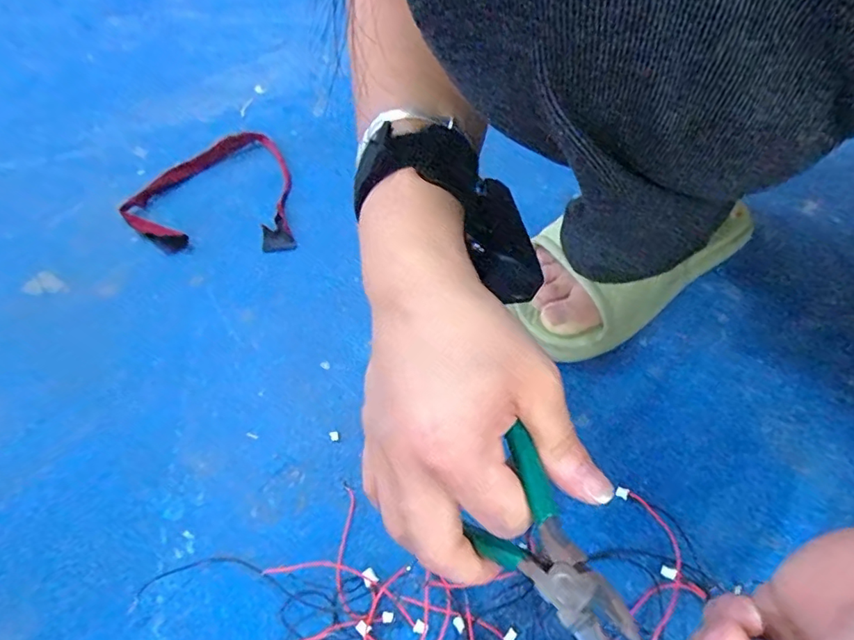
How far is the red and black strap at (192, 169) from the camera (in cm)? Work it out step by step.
Endpoints: (119, 206), (286, 205)
Physical size ≈ 16.3 cm
Size in the image = √((286 - 119)² + (206 - 205)²) = 167 px
Focal length ≈ 520 px
Depth = focal length · physical size / size in the image = 520 · 16.3 / 167 = 50.8 cm
